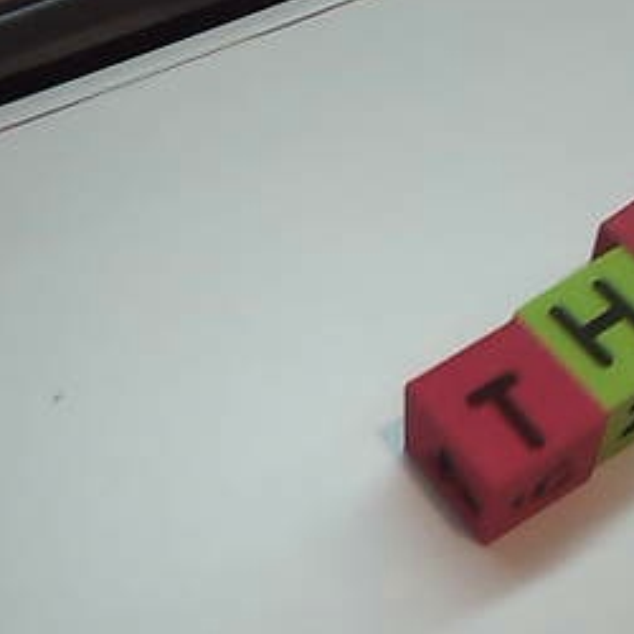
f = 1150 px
Would the left-right distance between the red block at (500, 429) and the lime green block at (614, 325) start shrinking if the red block at (500, 429) rolled toward the left of the picture?
1) no 2) yes
Answer: 1
If you stood facing the lens, would the lime green block at (614, 325) be on your right compared to the red block at (500, 429)?
1) no 2) yes
Answer: 1
